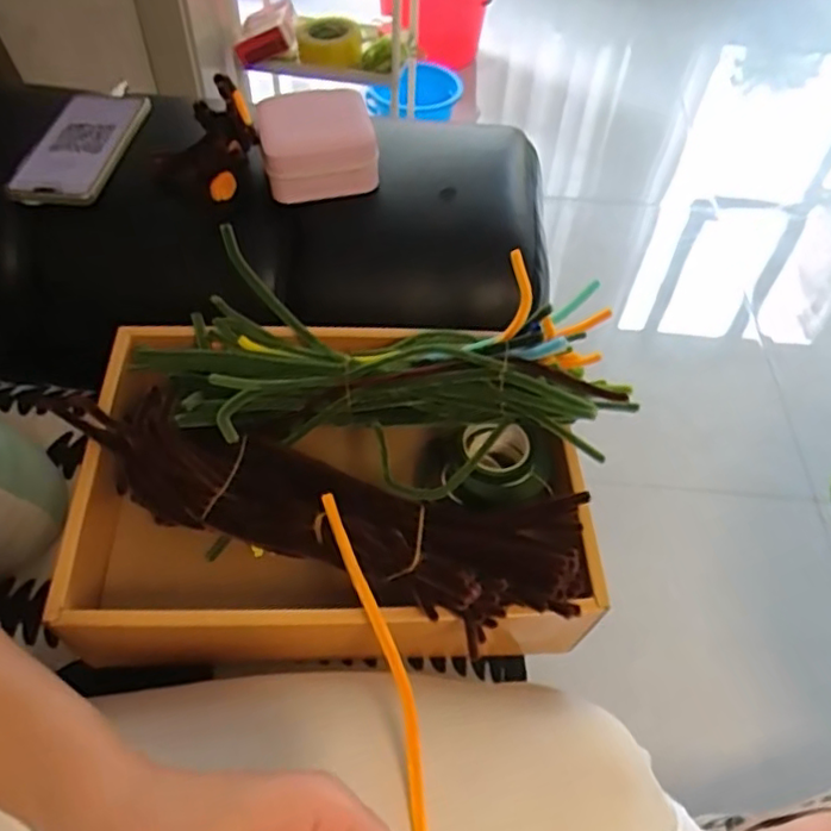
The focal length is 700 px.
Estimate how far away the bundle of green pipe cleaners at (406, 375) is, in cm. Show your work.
Endpoints: (137, 362), (640, 406)
Real size ≈ 35.4 cm
Apparent size = sqrt((640 - 137)^2 + (406 - 362)^2) = 505 px
Depth = focal length * real size / apparent size = 700 * 35.4 / 505 = 49.1 cm
